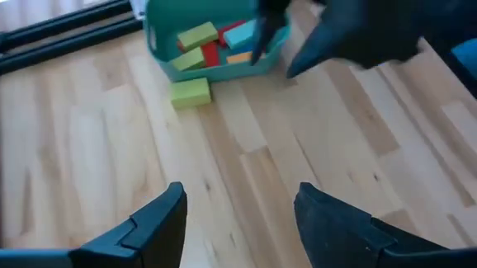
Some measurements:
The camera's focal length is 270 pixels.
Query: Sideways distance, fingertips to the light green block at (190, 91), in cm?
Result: Left: 4.9 cm.
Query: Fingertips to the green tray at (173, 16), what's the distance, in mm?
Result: About 424 mm.
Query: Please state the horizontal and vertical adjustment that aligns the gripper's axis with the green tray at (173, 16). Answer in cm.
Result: Left: 8.2 cm and up: 11.6 cm.
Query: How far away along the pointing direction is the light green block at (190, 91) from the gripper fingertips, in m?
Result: About 0.313 m.
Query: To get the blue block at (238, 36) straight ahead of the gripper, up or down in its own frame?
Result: Up.
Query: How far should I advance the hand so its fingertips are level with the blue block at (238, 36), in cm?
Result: About 37.9 cm.
